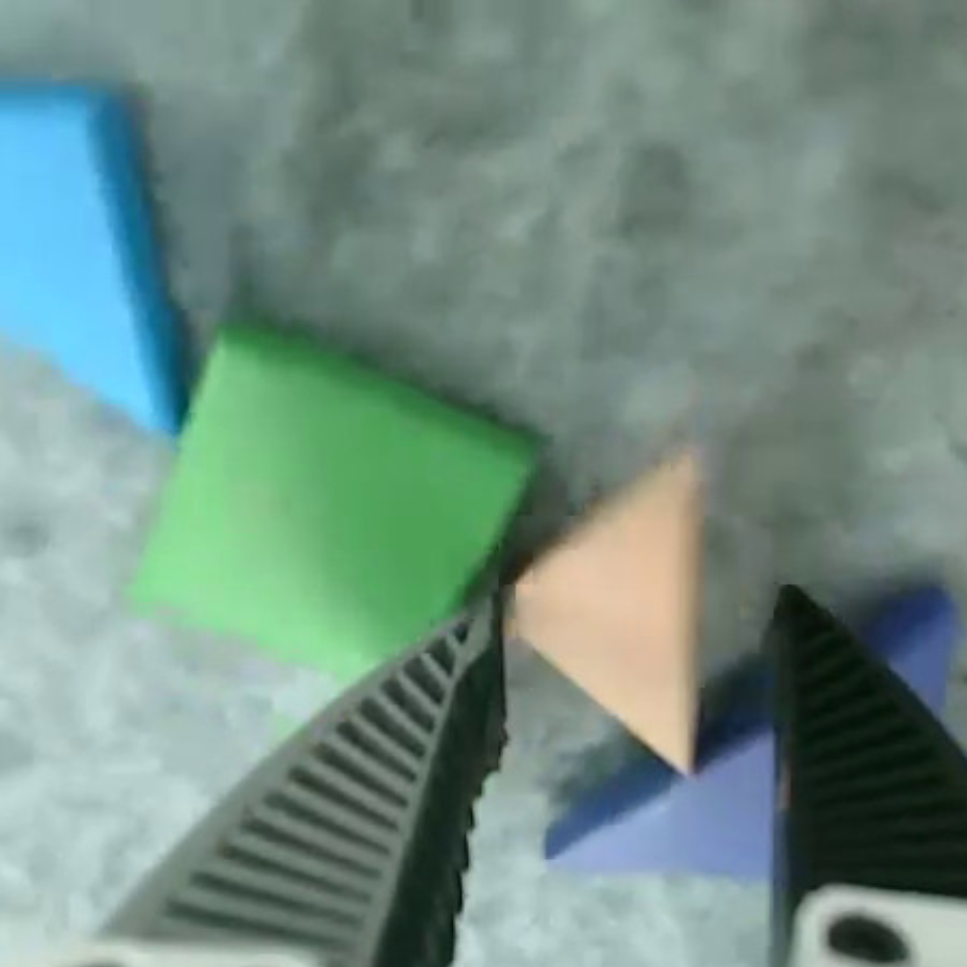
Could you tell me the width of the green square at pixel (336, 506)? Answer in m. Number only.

0.035

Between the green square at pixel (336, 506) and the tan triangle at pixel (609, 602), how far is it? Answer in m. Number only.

0.034

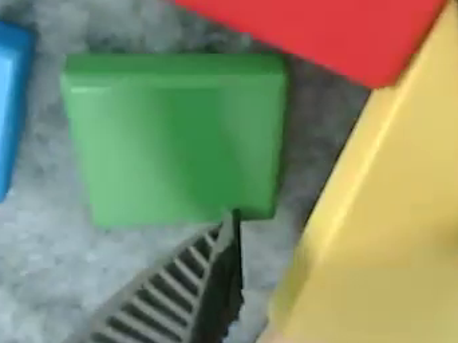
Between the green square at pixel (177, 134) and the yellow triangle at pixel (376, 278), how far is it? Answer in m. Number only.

0.050

